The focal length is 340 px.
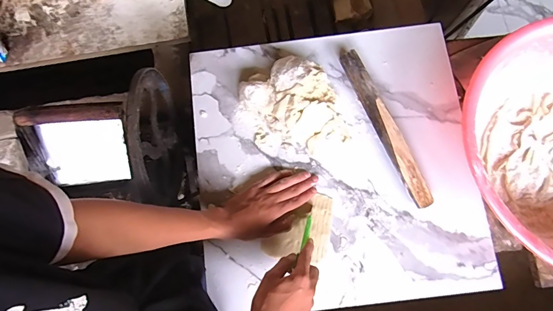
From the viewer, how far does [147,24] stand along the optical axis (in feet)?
2.93

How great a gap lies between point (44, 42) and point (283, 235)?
789mm

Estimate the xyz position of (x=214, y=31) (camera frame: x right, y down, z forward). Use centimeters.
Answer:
(-19.3, -38.7, 107.5)

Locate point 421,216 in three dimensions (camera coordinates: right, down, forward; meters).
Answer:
(0.251, 0.105, 0.599)

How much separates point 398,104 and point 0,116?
939 mm

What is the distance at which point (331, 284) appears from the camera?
58.2cm

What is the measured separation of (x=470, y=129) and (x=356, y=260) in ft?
0.90

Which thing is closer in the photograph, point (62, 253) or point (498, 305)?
point (62, 253)

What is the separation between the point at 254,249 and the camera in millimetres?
592

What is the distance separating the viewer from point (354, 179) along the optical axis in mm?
614

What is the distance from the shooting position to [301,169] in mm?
617

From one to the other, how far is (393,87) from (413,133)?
94 mm

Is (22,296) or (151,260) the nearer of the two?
(22,296)

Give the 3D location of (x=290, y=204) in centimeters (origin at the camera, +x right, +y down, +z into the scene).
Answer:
(2.3, 8.4, 58.5)

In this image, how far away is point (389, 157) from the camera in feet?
1.97

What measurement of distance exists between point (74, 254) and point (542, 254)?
1.967ft

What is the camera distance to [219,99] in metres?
0.65

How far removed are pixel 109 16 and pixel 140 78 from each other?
48.5 cm

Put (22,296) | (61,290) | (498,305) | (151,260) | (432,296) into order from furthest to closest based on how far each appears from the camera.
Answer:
(498,305) > (432,296) > (151,260) > (61,290) > (22,296)

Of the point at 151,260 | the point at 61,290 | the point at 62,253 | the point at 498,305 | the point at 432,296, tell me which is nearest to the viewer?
the point at 61,290

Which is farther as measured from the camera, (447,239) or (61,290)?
(447,239)

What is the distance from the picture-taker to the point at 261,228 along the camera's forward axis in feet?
1.87

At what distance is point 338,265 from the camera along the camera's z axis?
0.58 m
